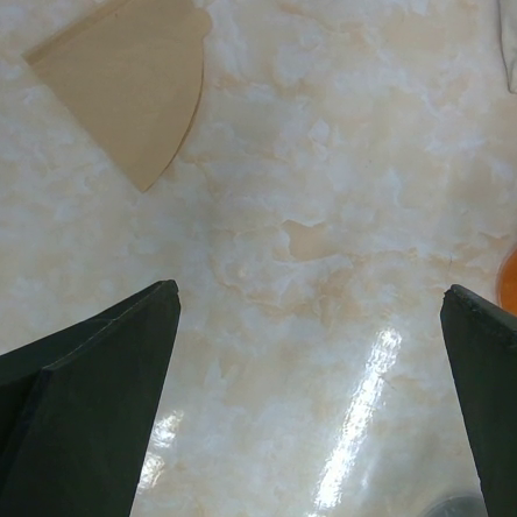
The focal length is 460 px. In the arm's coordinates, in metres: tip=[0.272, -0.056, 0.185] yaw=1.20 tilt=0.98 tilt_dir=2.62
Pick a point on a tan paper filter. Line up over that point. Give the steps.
Tan paper filter: pixel (124, 68)
Where the gripper would land: (255, 287)
Gap right in the image ~ -0.090 m
Gap up in the image ~ 0.146 m
Image right, in the arm's axes = (cos(yaw), sin(yaw)) = (cos(1.20), sin(1.20)) = (0.362, 0.932)
Image up, in the arm's axes = (-sin(yaw), cos(yaw)) = (-0.932, 0.362)
Move = gap right * image right + gap up * image up = -0.090 * (0.362, 0.932) + 0.146 * (-0.932, 0.362) = (-0.169, -0.031) m
Target = tip + move = (0.272, -0.056) + (-0.169, -0.031) = (0.103, -0.087) m
Length of the move = sqrt((-0.169)**2 + (-0.031)**2) = 0.172 m
Lined up before the move (within 0.02 m)? 0.172 >= 0.02, so no
